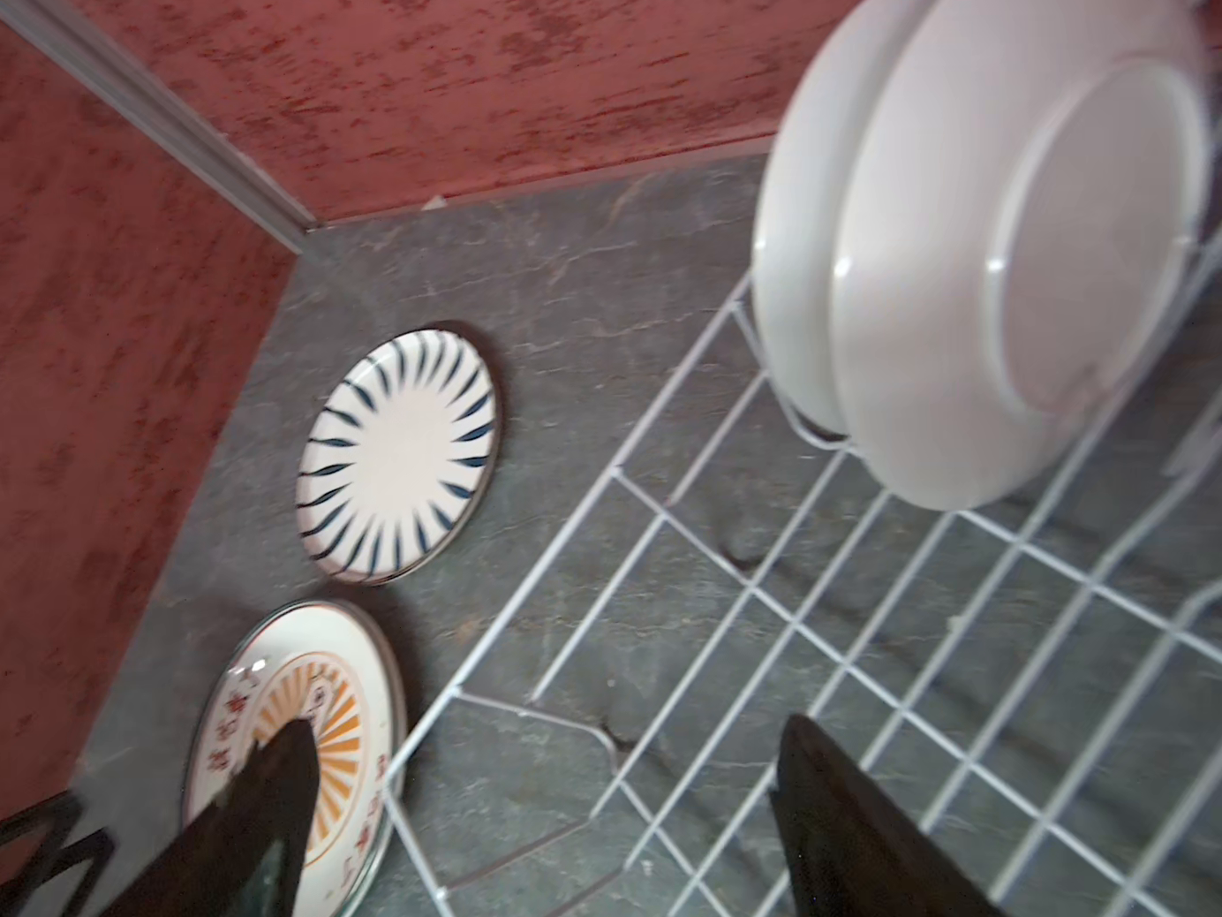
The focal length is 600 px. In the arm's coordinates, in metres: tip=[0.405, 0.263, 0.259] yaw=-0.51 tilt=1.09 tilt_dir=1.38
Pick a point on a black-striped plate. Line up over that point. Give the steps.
Black-striped plate: at (397, 459)
Where the gripper would land: (801, 775)
Gap right in the image ≈ -0.259 m
Gap up in the image ≈ 0.213 m
Image right, in the arm's axes = (cos(yaw), sin(yaw)) = (cos(-0.51), sin(-0.51)) = (0.873, -0.488)
Image up, in the arm's axes = (-sin(yaw), cos(yaw)) = (0.488, 0.873)
Move = gap right × image right + gap up × image up = -0.259 × (0.873, -0.488) + 0.213 × (0.488, 0.873) = (-0.122, 0.312) m
New position = tip + move = (0.405, 0.263) + (-0.122, 0.312) = (0.283, 0.575) m
Length of the move = √((-0.122)² + 0.312²) = 0.335 m
Lined up to begin with (within 0.02 m)? 0.335 ≥ 0.02, so no
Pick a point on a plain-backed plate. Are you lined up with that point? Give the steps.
Plain-backed plate: at (821, 132)
Where the gripper would land: (801, 775)
Gap right in the image ≈ 0.076 m
Gap up in the image ≈ 0.182 m
Image right, in the arm's axes = (cos(yaw), sin(yaw)) = (cos(-0.51), sin(-0.51)) = (0.873, -0.488)
Image up, in the arm's axes = (-sin(yaw), cos(yaw)) = (0.488, 0.873)
Move = gap right × image right + gap up × image up = 0.076 × (0.873, -0.488) + 0.182 × (0.488, 0.873) = (0.155, 0.122) m
New position = tip + move = (0.405, 0.263) + (0.155, 0.122) = (0.560, 0.385) m
Length of the move = √(0.155² + 0.122²) = 0.197 m
Lined up (within 0.02 m)? 0.197 ≥ 0.02, so no
